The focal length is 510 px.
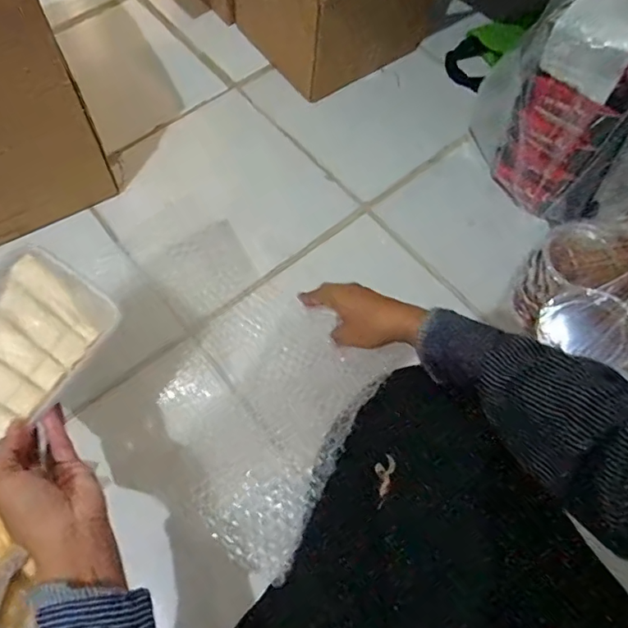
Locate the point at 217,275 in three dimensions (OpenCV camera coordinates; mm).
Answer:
(-130, -52, 663)

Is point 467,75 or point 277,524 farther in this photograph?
point 467,75

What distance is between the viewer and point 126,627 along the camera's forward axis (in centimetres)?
33.6

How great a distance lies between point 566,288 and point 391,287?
8.19 inches

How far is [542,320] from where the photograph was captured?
0.586 m

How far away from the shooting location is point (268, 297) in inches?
26.22

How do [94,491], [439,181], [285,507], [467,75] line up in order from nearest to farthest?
[94,491], [285,507], [439,181], [467,75]

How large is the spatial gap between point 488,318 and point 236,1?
656 mm

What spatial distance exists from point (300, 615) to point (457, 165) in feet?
2.030

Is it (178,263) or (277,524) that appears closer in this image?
(277,524)

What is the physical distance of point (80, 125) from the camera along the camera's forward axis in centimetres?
59.1

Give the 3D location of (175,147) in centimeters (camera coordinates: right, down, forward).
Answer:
(-22.1, -26.4, 78.0)

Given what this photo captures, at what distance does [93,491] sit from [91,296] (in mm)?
161

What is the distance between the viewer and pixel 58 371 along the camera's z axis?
1.362 feet

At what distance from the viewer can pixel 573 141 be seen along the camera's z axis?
0.613 m

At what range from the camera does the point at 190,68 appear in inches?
32.29

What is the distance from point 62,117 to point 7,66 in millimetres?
79

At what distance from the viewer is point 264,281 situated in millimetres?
681

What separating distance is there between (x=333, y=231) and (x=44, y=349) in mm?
421

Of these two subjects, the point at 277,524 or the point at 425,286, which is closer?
the point at 277,524

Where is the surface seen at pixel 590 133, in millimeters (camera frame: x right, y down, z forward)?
(307, -203, 588)

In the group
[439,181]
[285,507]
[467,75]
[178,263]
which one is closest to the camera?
[285,507]

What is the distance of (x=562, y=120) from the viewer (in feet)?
1.958
